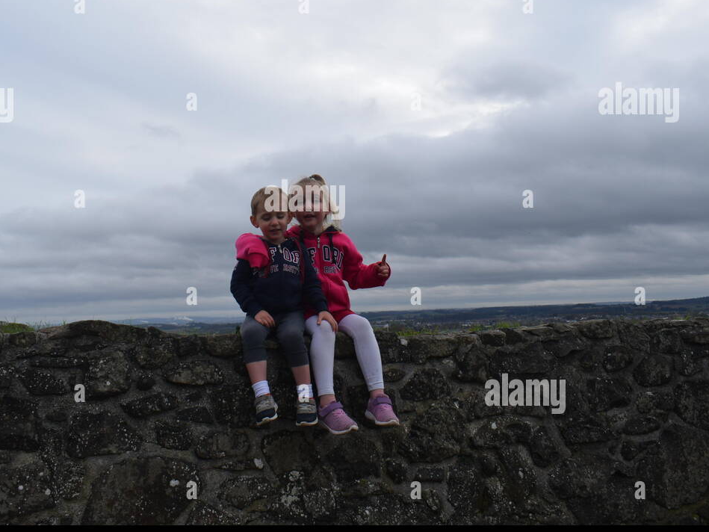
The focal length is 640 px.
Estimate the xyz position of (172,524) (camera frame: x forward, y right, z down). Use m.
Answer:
(3.53, -1.00, 1.43)

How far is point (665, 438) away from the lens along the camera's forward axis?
4859 millimetres

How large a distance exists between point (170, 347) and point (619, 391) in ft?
10.4

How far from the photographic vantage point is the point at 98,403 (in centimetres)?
352

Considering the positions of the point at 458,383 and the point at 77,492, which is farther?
the point at 458,383

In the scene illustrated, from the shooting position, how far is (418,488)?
158 inches

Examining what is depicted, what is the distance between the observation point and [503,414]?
4.40 metres

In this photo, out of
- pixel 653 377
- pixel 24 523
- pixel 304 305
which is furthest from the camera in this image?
pixel 653 377

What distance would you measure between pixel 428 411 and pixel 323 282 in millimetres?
1049

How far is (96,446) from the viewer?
3469 millimetres

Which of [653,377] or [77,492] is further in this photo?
[653,377]

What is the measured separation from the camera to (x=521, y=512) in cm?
428

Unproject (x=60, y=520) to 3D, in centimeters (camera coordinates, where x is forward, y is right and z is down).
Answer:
(337, -157, 136)

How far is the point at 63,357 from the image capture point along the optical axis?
3.48m

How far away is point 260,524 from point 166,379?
97 cm

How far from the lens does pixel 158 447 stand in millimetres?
3591

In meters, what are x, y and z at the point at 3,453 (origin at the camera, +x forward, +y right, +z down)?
(3.32, -1.87, 1.00)

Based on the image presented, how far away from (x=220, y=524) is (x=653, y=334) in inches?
135

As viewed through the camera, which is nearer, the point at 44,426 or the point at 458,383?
the point at 44,426

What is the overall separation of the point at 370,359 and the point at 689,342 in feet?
8.86

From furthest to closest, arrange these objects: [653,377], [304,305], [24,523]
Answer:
[653,377], [304,305], [24,523]

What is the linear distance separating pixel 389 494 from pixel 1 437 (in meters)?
2.21

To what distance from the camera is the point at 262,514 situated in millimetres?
3663
